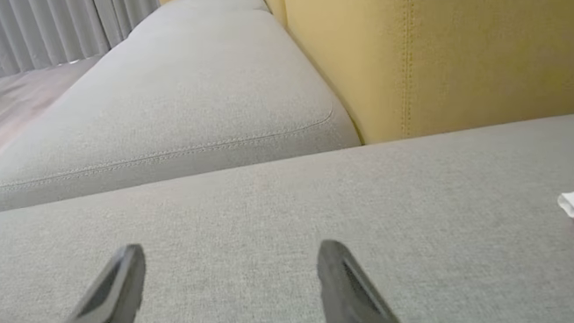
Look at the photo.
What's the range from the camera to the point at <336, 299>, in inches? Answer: 3.5 inches
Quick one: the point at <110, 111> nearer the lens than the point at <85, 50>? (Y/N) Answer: Y
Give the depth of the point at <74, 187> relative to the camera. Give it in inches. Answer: 21.6 inches
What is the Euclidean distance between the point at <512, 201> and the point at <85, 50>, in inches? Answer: 150.4 inches
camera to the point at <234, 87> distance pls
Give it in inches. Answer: 26.4 inches
